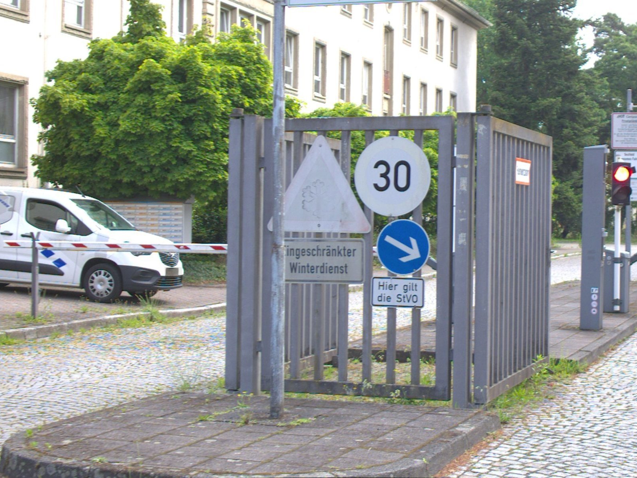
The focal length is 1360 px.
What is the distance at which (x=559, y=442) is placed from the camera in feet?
29.8

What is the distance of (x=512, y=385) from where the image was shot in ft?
34.3

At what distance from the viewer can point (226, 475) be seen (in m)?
7.11

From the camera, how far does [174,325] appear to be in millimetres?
19980

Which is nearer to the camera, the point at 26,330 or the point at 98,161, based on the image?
the point at 26,330

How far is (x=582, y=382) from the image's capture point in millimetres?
12287

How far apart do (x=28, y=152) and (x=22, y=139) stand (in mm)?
369

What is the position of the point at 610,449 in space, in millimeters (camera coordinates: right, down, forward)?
(1901, 1362, 8877)

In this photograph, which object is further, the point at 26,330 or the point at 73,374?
the point at 26,330

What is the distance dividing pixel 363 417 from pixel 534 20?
60996mm

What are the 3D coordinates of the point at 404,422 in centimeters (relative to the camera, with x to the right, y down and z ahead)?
(60, 127, 951)

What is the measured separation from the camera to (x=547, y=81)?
234 feet

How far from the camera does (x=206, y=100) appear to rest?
87.1 feet

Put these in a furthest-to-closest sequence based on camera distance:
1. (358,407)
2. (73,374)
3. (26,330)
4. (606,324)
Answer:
(26,330), (606,324), (73,374), (358,407)

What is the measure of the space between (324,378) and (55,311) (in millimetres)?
7946

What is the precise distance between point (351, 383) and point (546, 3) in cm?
5981

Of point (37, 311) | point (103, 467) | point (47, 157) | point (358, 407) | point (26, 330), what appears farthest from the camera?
point (47, 157)

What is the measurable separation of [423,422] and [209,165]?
1748 cm

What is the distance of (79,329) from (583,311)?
23.0 ft

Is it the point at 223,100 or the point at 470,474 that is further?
the point at 223,100

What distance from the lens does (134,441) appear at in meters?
7.96

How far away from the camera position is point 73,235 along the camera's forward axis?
22.4 metres

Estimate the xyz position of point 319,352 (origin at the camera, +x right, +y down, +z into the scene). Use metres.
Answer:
(0.01, 1.03, 12.43)
